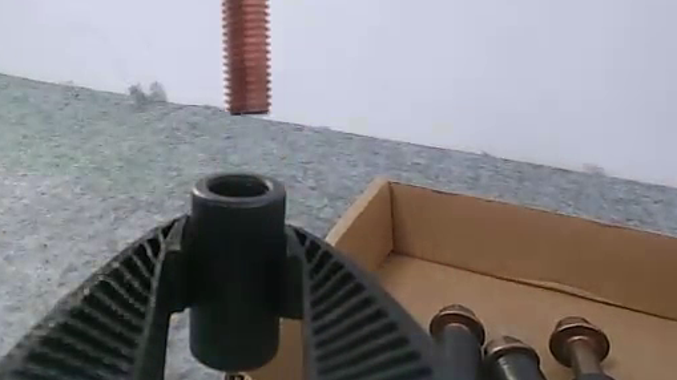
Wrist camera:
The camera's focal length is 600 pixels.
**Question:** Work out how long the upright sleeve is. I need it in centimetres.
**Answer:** 3.8 centimeters

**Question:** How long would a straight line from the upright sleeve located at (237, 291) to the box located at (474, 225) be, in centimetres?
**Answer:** 19.0 centimeters

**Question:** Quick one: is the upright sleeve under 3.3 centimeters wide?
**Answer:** Yes

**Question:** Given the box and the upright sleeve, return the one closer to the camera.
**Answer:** The upright sleeve

